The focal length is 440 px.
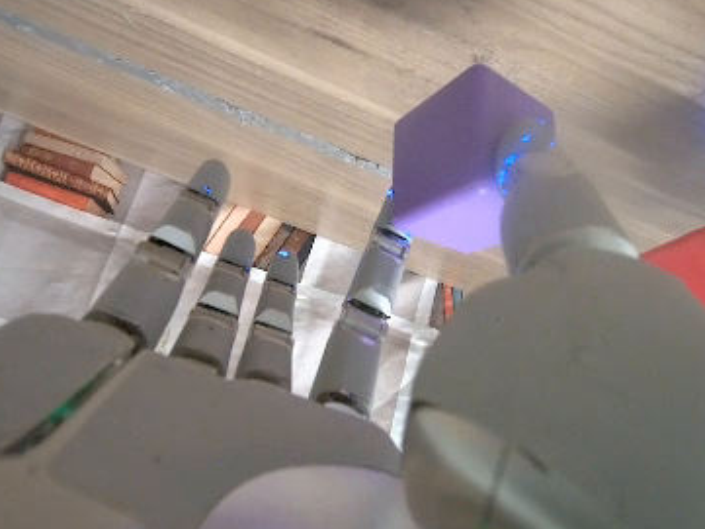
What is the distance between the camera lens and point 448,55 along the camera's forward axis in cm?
22.2

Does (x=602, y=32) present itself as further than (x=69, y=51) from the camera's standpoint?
No

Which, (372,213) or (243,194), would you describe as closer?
(372,213)

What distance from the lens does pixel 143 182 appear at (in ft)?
1.825

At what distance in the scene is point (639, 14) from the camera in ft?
0.578

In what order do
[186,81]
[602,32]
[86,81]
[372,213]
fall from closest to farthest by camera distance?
[602,32] → [186,81] → [86,81] → [372,213]

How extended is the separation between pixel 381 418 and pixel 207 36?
18.67 inches

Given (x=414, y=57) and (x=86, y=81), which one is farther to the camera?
(x=86, y=81)

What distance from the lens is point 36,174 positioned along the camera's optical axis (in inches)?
20.97

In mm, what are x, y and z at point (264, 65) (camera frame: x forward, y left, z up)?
(271, 55, 114)

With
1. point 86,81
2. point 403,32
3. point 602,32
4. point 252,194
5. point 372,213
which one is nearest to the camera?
point 602,32

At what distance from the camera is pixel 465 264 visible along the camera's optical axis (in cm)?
52.4

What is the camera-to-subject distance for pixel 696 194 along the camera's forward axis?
0.271 metres

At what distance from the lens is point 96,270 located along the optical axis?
1.736 feet

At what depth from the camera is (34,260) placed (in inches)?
20.37

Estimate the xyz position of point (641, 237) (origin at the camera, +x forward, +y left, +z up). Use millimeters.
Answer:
(341, -213, 18)

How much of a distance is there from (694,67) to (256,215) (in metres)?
0.481

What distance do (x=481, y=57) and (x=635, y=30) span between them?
61 millimetres

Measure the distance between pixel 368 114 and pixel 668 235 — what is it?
0.229 m

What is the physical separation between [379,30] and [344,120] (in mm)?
87

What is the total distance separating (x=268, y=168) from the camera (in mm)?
427

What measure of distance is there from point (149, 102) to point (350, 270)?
327mm

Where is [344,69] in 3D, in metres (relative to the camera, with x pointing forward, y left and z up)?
(0.253, 0.005, 0.103)
